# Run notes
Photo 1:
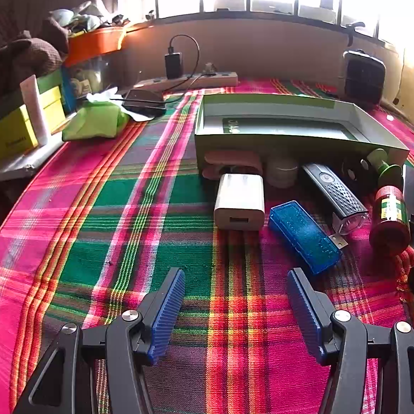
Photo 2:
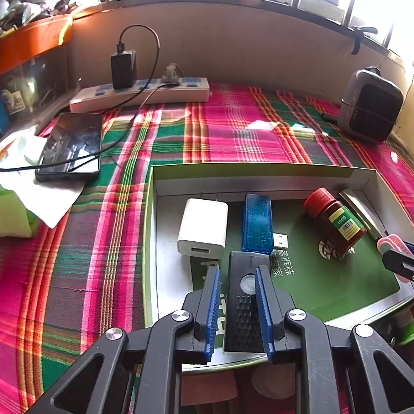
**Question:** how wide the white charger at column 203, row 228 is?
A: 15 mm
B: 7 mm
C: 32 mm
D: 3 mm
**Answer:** C: 32 mm

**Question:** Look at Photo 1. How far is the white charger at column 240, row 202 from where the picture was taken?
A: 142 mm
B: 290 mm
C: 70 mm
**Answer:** A: 142 mm

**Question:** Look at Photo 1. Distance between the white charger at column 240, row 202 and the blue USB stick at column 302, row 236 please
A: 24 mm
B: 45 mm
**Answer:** B: 45 mm

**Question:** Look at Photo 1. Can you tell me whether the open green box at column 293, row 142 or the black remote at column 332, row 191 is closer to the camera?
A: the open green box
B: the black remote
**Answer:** B: the black remote

